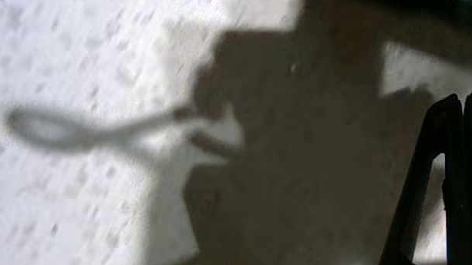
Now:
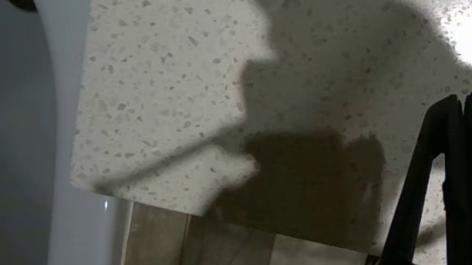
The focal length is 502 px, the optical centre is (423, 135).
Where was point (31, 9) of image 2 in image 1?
out of view
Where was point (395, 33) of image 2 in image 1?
out of view
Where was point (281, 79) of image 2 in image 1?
out of view
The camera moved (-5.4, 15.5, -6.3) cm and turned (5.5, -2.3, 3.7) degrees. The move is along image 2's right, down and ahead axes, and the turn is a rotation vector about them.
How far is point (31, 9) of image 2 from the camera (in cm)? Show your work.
Same point in image 1: out of view, so can't triangulate
Depth ≈ 51.4 cm
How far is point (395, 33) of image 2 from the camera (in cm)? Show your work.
Same point in image 1: out of view, so can't triangulate
Depth ≈ 26.0 cm
